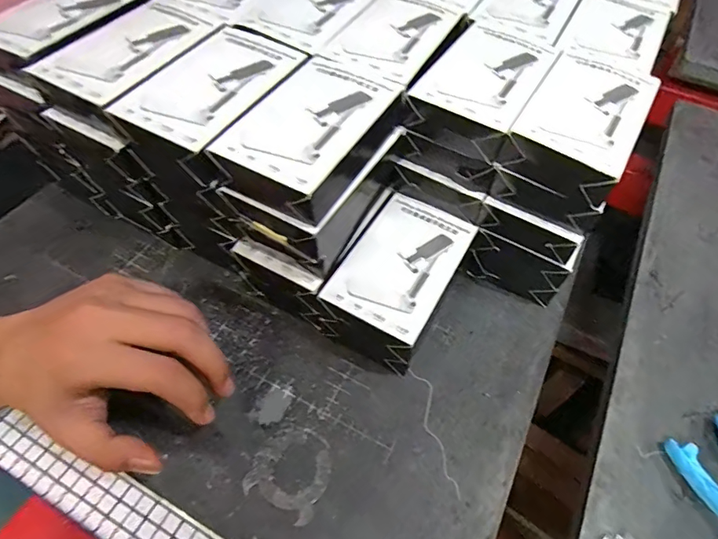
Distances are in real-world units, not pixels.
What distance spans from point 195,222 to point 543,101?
0.257 m

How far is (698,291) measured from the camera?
0.384 metres

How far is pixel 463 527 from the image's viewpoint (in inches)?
10.92

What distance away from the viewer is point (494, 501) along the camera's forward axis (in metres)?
0.286

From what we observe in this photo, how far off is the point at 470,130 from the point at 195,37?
0.200 metres

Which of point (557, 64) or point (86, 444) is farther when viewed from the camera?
point (557, 64)

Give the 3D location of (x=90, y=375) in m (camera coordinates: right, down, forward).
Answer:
(-0.139, 0.055, 0.240)

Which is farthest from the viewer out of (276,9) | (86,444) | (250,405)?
(276,9)

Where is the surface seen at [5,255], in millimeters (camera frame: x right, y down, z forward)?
(-293, -11, 382)

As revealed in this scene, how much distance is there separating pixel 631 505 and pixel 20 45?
0.515 metres

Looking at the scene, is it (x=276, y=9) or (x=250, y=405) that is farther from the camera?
(x=276, y=9)

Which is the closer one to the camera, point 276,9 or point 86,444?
point 86,444

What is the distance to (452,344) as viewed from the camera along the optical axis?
0.349 meters

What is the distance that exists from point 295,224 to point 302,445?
0.476 feet

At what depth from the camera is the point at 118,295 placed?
269 millimetres

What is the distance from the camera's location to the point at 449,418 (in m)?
0.316

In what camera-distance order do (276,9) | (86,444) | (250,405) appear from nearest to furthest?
(86,444) → (250,405) → (276,9)

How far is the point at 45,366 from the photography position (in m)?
0.250

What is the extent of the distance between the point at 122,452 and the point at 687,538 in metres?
0.332

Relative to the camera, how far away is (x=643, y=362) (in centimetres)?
34.2

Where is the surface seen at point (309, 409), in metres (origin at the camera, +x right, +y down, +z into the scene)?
(-0.034, 0.095, 0.315)

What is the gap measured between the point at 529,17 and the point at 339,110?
0.646 feet

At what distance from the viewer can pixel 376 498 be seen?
0.938 ft
